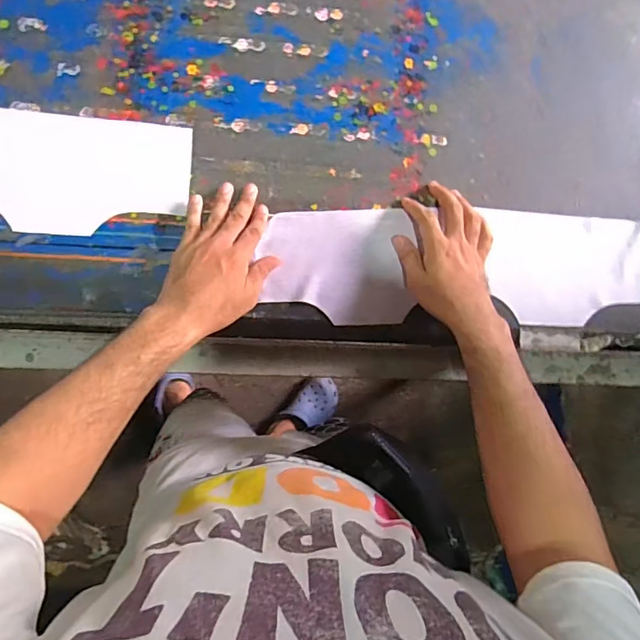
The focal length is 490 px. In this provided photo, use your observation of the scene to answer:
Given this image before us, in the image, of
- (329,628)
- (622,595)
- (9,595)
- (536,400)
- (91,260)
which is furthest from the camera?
(91,260)

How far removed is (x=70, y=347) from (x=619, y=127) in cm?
74.8

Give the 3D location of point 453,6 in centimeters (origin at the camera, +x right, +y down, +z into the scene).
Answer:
(17.3, -40.7, 63.7)

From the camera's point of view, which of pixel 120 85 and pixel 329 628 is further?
pixel 120 85

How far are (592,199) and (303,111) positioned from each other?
1.278ft

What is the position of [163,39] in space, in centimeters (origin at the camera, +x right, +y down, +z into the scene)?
(-18.8, -33.7, 59.3)

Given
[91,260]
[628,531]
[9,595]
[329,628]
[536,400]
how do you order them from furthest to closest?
[628,531], [91,260], [536,400], [9,595], [329,628]

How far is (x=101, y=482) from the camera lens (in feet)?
4.800

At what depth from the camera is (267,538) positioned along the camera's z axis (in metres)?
0.364

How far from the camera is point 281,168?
1.924ft

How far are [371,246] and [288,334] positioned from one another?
14.9cm

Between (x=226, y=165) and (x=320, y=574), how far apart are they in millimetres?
451

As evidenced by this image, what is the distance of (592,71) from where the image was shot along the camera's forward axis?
2.127 feet

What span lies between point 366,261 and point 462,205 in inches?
5.06

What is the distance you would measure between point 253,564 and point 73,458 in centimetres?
17.5

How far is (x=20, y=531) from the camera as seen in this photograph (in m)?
0.339

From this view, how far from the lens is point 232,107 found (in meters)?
0.591

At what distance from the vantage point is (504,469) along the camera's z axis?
0.467 m

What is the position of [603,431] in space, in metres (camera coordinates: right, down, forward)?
(0.833, 0.328, 1.411)

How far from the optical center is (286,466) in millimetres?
503

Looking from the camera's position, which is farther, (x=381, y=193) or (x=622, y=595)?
(x=381, y=193)

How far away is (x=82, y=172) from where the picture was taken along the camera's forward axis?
1.867 ft

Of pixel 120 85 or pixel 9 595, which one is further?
pixel 120 85
